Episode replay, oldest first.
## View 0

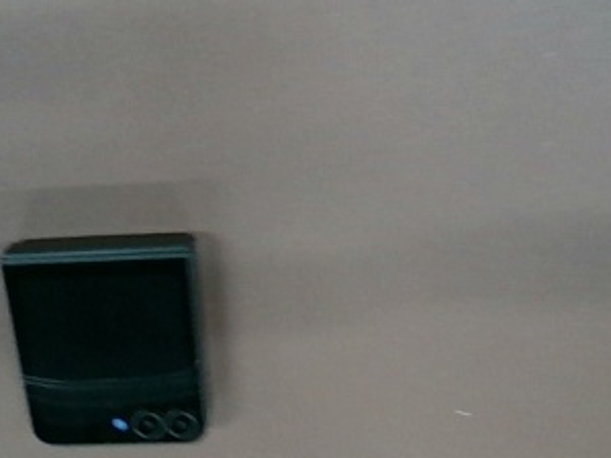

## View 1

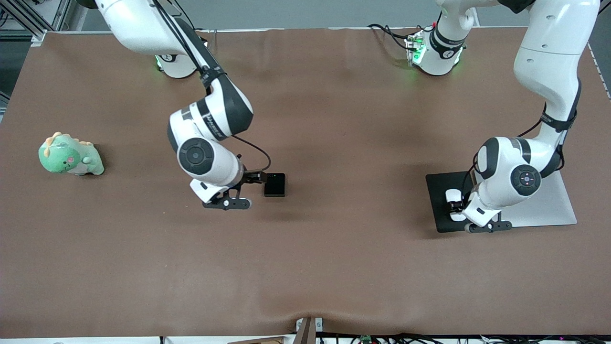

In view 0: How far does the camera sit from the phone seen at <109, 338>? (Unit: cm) 29.8 cm
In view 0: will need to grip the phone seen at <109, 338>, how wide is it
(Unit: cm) 7.1 cm
